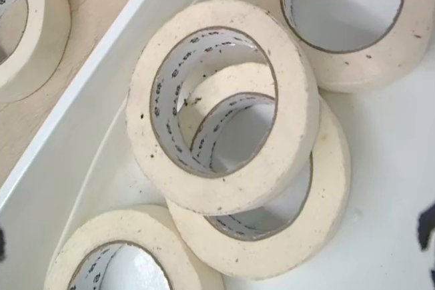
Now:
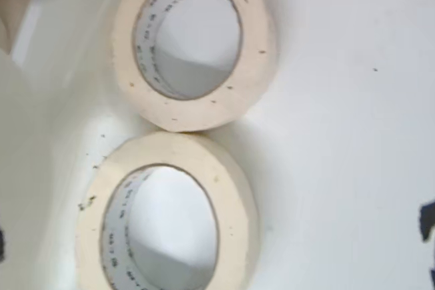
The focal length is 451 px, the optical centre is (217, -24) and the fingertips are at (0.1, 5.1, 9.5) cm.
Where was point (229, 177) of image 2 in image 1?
[338, 140]
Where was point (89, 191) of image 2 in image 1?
[195, 92]
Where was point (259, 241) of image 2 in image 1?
[343, 218]
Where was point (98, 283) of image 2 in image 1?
[178, 178]
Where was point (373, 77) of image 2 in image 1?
out of view
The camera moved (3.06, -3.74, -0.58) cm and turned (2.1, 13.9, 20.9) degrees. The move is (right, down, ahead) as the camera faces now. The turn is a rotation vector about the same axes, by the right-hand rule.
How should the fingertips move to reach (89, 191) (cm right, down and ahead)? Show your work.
Same point in image 1: (195, 92)
Lens distortion: small, but non-square pixels can throw off triangulation
Estimated depth ≈ 30.4 cm
Right of the camera ≈ -8.7 cm
Down from the camera ≈ 13.6 cm
Offset = (right, down, depth) - fingertips = (-8.7, 13.6, 30.4) - (0.1, 5.1, 9.5) = (-8.8, 8.5, 20.9) cm
Between the fingers? no
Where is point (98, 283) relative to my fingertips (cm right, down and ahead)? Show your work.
Same point in image 1: (178, 178)
Lens distortion: small, but non-square pixels can throw off triangulation
Estimated depth ≈ 28.4 cm
Right of the camera ≈ -7.5 cm
Down from the camera ≈ 18.1 cm
Offset = (right, down, depth) - fingertips = (-7.5, 18.1, 28.4) - (0.1, 5.1, 9.5) = (-7.6, 13.0, 18.9) cm
Between the fingers? no
